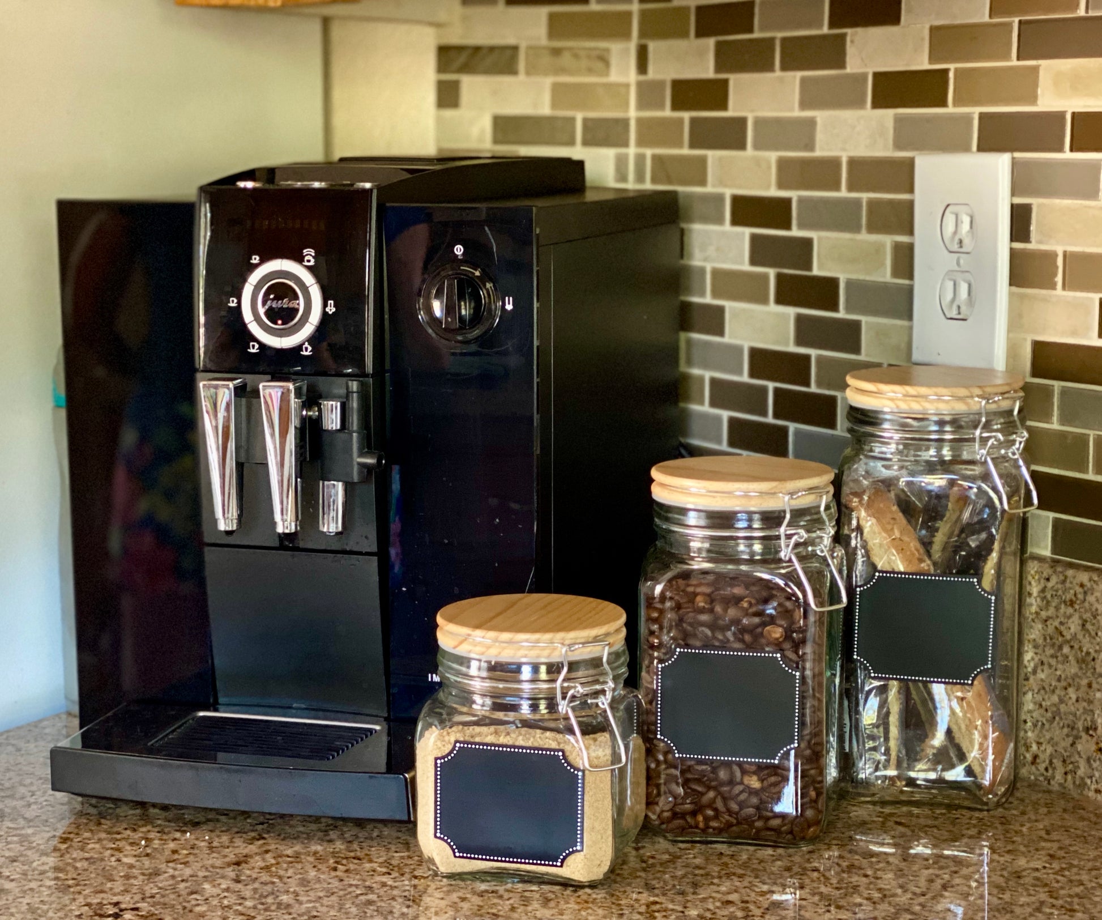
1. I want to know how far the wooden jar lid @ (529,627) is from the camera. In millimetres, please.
About 1018mm
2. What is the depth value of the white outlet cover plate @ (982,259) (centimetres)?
About 116.5cm
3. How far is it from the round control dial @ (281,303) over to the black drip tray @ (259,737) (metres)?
About 0.223m
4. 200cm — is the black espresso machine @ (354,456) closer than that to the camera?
Yes
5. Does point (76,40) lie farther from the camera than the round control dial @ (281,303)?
Yes
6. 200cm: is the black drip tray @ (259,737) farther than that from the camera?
No
